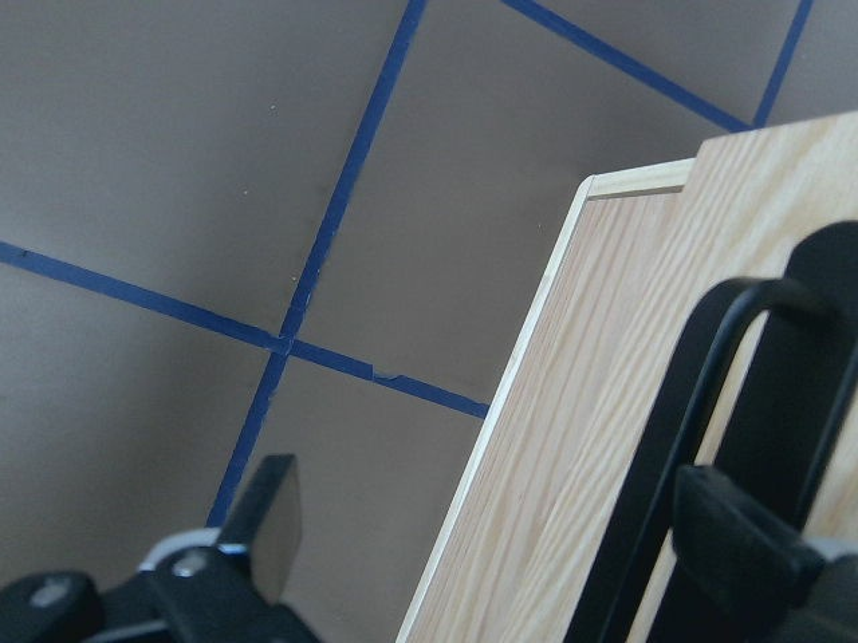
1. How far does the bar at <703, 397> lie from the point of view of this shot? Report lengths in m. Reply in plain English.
The bar at <703, 397> lies at roughly 0.135 metres from the camera.
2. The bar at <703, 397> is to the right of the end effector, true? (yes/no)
Yes
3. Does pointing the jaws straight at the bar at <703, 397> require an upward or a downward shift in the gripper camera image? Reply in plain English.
To aim directly at the bar at <703, 397>, the end effector must shift, in its own camera frame, up.
